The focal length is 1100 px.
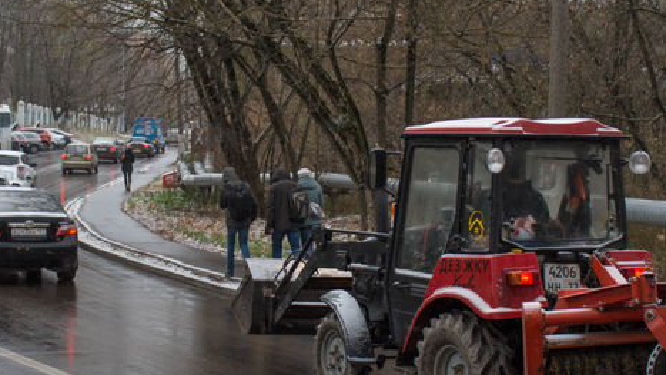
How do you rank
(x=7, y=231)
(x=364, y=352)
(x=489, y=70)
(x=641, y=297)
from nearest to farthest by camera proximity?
1. (x=641, y=297)
2. (x=364, y=352)
3. (x=7, y=231)
4. (x=489, y=70)

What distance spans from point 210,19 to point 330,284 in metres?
9.69

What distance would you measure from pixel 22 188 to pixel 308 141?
695 inches

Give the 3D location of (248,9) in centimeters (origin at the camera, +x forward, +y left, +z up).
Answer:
(1807, 137, 291)

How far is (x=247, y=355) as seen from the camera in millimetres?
11567

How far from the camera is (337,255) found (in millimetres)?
10016

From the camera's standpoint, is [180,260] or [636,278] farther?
[180,260]

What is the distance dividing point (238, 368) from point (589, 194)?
166 inches

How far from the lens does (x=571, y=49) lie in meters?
20.3

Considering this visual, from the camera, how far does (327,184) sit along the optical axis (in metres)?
30.7

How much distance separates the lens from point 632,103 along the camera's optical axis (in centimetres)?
2028

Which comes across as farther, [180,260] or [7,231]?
[180,260]

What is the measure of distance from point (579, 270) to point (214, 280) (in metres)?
11.0

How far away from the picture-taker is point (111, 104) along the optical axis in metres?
29.1

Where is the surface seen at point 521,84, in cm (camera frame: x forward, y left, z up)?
(2114, -358, 195)

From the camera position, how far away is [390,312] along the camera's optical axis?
29.6 feet

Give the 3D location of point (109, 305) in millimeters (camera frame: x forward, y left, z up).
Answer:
(15228, 3104, -1641)

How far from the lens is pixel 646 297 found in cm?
679

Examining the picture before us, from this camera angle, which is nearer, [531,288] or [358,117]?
[531,288]

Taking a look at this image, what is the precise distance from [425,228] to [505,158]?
0.97 metres

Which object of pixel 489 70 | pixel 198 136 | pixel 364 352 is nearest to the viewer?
pixel 364 352

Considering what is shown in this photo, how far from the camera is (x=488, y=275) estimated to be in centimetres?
755

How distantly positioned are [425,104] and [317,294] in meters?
15.1
